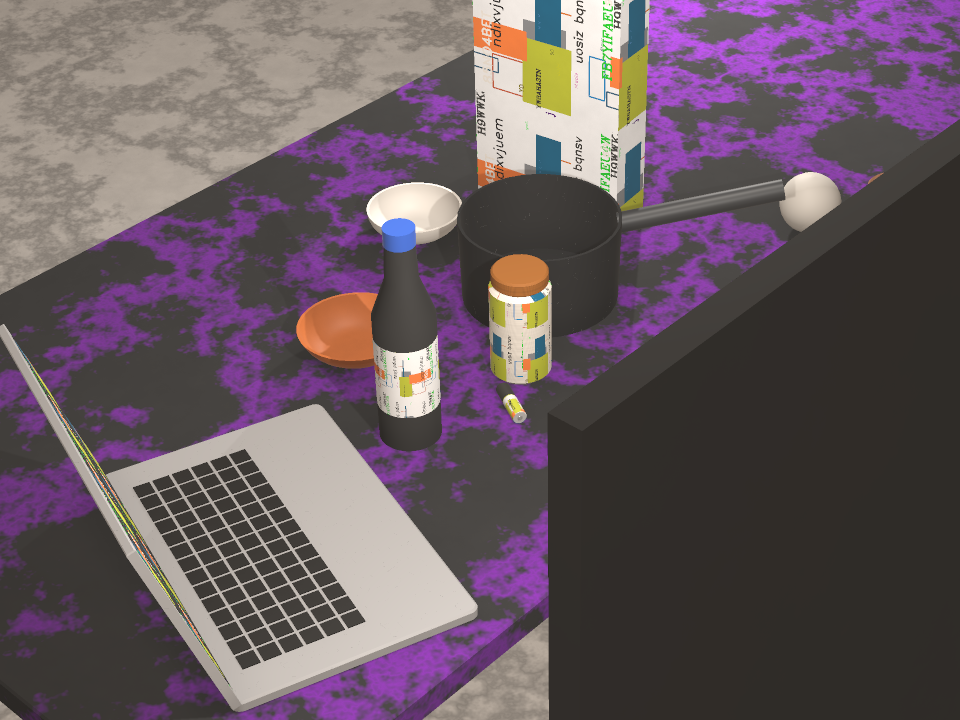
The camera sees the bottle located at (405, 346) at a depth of 1.7 m.
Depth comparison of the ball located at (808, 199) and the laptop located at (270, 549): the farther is the ball.
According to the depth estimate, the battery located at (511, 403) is 1.8 m from the camera.
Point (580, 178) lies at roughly 2.0 m from the camera.
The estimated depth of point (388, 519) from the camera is 1.6 m.
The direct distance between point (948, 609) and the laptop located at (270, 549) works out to 0.6 m.
